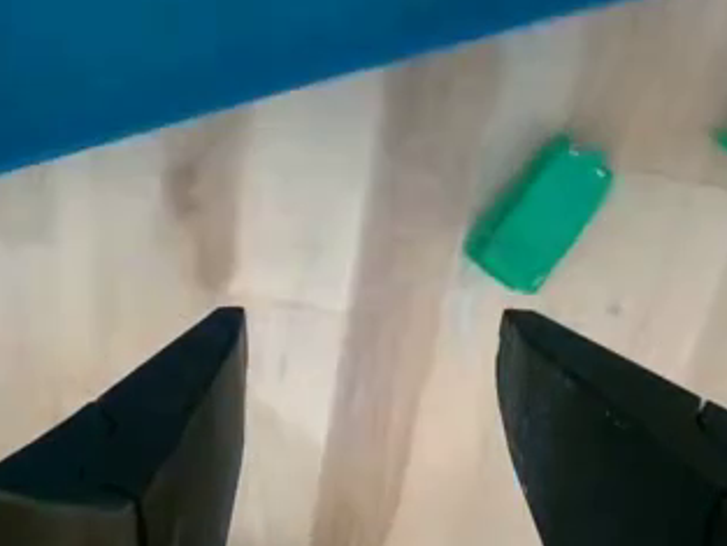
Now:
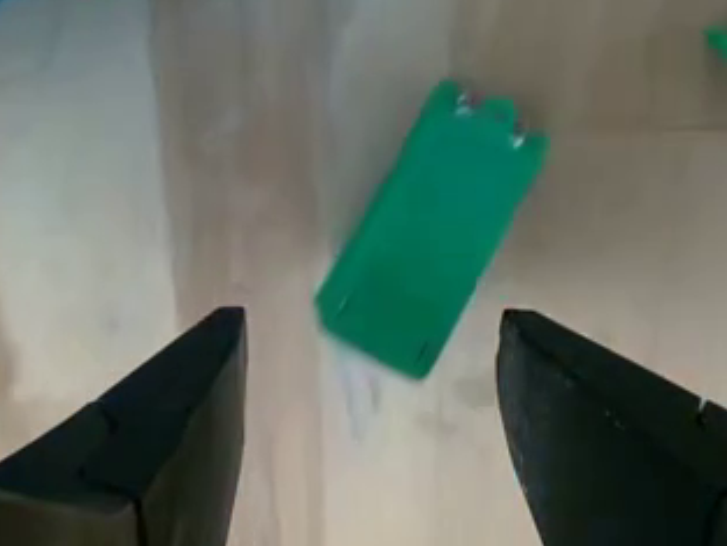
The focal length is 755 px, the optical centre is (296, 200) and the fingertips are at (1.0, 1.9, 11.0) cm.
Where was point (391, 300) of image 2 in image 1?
[515, 246]
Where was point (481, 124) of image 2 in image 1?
[583, 161]
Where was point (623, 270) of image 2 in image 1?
[647, 258]
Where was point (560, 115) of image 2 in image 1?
[625, 162]
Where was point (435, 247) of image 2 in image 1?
[548, 220]
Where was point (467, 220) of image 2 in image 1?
[566, 212]
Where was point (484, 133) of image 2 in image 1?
[583, 166]
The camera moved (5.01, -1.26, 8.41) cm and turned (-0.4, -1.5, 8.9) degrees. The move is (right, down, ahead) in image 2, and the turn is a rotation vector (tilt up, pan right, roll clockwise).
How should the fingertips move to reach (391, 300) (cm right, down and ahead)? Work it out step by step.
In image 1: (515, 246)
Lens distortion: small
Without the rotation = (515, 246) rotated by (0.4, 1.5, -8.9) degrees = (541, 205)
Disparity in x = 541 - 391 = 150 px
Pixels from centre = 541 - 296 = 245 px
Depth = (focal length * move right - pixels from centre * move ahead) / disparity = (755 * 5.01 - 245 * 8.41) / 150 = (3782.55 - 2060.45) / 150 = 1722.1 / 150 = 11.5 cm
Right of the camera = (x - centre x) * depth / focal length = (391 - 296) * 11.5 / 755 = 1.4 cm
Down from the camera = (y - centre y) * depth / focal length = (300 - 200) * 11.5 / 755 = 1.5 cm
Offset = (right, down, depth) - fingertips = (1.4, 1.5, 11.5) - (1.0, 1.9, 11.0) = (0.4, -0.4, 0.5) cm
Between the fingers? maybe
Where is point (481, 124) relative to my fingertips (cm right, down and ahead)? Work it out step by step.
In image 1: (583, 161)
Lens distortion: small
Without the rotation = (583, 161) rotated by (0.4, 1.5, -8.9) degrees = (596, 109)
Disparity in x = 596 - 481 = 115 px
Pixels from centre = 596 - 296 = 300 px
Depth = (focal length * move right - pixels from centre * move ahead) / disparity = (755 * 5.01 - 300 * 8.41) / 115 = (3782.55 - 2523) / 115 = 1259.55 / 115 = 11.0 cm
Right of the camera = (x - centre x) * depth / focal length = (481 - 296) * 11.0 / 755 = 2.7 cm
Down from the camera = (y - centre y) * depth / focal length = (124 - 200) * 11.0 / 755 = -1.1 cm
Offset = (right, down, depth) - fingertips = (2.7, -1.1, 11.0) - (1.0, 1.9, 11.0) = (1.7, -3.0, 0.0) cm
Between the fingers? no
